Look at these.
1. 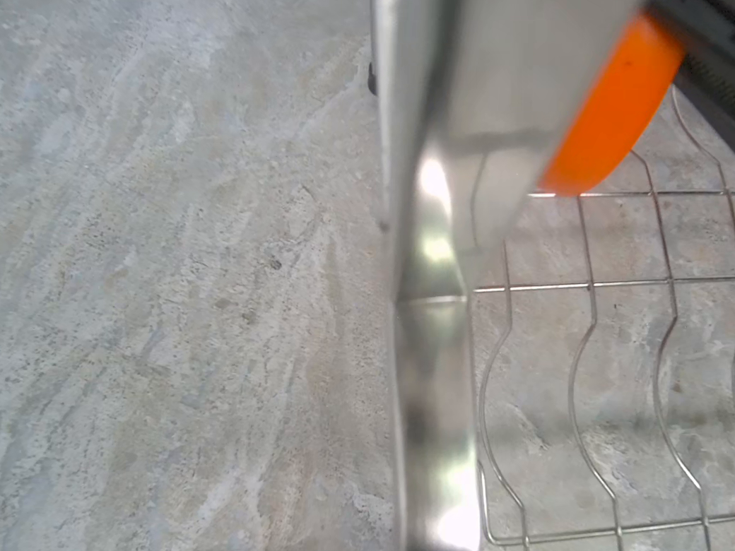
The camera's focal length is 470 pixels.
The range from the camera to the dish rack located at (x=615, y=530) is 19.0 cm.
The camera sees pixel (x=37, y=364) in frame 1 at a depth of 21.9 cm.
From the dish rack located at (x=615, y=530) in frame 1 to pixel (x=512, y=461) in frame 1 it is 5.5 cm.
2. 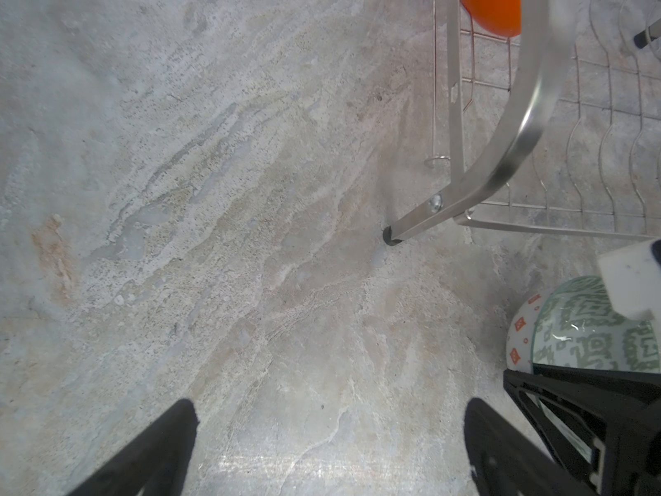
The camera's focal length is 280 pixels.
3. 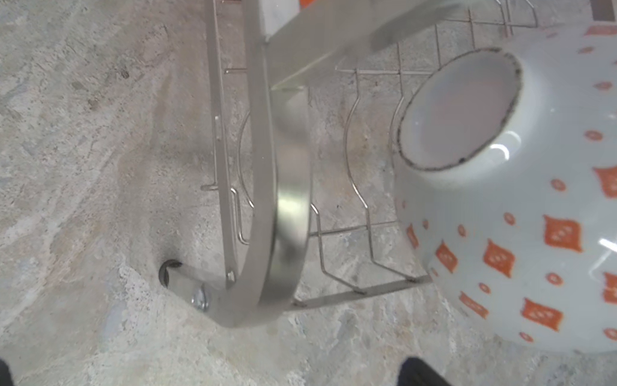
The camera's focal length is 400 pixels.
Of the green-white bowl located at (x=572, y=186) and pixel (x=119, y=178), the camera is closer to the green-white bowl located at (x=572, y=186).
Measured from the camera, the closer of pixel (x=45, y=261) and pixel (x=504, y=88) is pixel (x=504, y=88).
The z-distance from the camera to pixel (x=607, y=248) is 13.7 cm.
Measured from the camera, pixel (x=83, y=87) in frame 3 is 20.6 cm away.
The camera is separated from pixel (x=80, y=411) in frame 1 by 21.2 cm.
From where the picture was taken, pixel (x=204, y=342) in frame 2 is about 19.9 cm away.
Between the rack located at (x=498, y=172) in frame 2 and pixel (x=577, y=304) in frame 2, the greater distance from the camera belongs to pixel (x=577, y=304) in frame 2.
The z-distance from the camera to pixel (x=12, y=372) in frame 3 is 18.5 cm.
